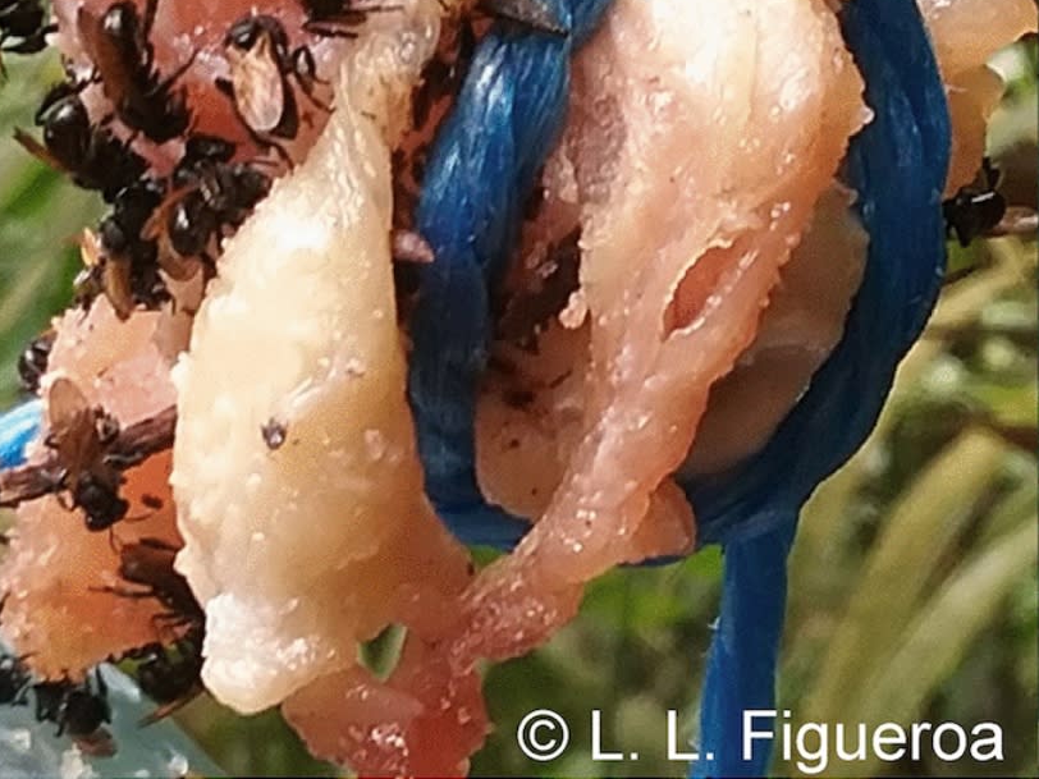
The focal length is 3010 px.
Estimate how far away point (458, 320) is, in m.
0.148
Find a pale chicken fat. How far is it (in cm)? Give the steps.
Location: (310, 416)
Opposite edges: (274, 702), (371, 37)
Apparent size = √((371 − 274)² + (702 − 37)²) = 672 px
Physical size ≈ 3.2 cm
Distance = focal length × physical size / apparent size = 3010 × 3.2 / 672 = 14.3 cm
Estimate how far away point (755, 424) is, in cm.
15.5
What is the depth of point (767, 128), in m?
0.146
